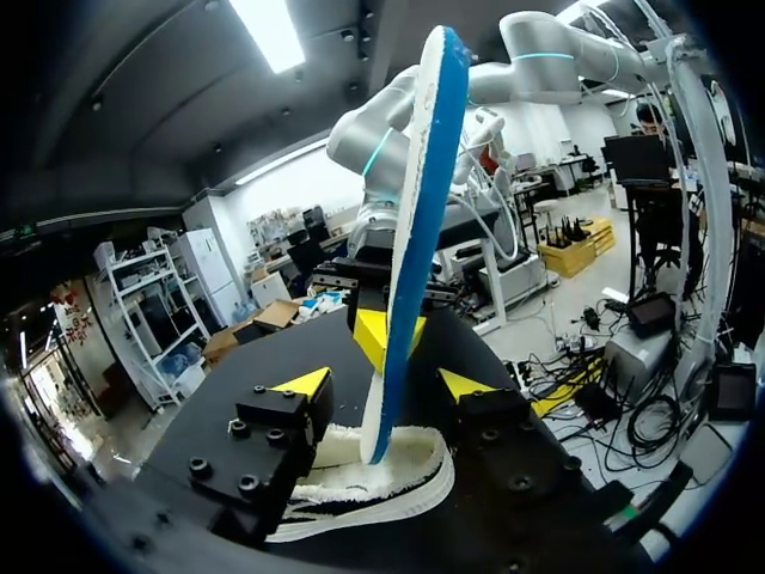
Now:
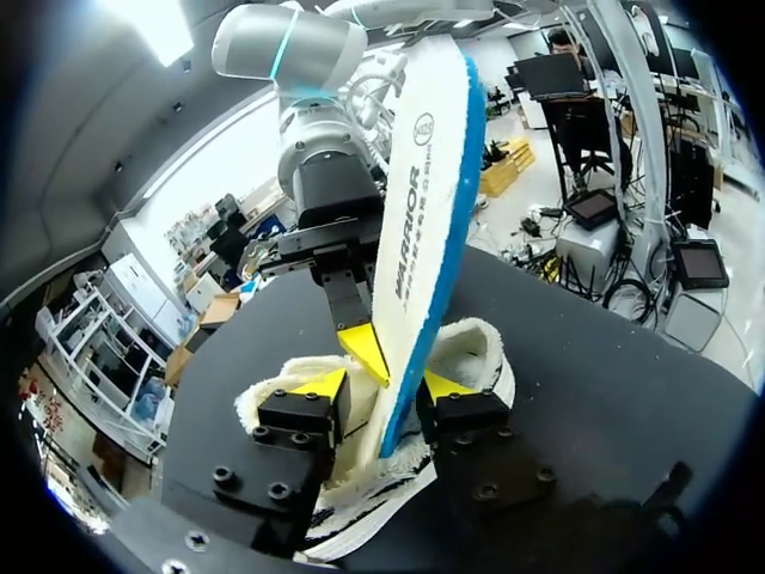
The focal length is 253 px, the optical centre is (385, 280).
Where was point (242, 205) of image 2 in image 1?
[328, 220]
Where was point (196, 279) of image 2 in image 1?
[266, 274]
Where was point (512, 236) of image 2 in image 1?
[571, 323]
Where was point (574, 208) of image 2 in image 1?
[633, 310]
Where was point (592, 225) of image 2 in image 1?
[645, 332]
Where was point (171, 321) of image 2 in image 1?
[229, 301]
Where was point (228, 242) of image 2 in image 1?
[306, 252]
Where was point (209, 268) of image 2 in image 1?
[281, 268]
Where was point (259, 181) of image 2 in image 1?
[350, 202]
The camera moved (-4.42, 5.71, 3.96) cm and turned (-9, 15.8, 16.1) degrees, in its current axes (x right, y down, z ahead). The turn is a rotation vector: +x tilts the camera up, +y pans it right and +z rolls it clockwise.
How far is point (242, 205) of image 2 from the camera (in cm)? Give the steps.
Same point in image 1: (328, 220)
Lens distortion: too large to triangulate
Depth by eye ≈ 381.1 cm
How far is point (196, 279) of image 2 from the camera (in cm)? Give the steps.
Same point in image 1: (266, 274)
Lens distortion: too large to triangulate
Depth by eye ≈ 328.8 cm
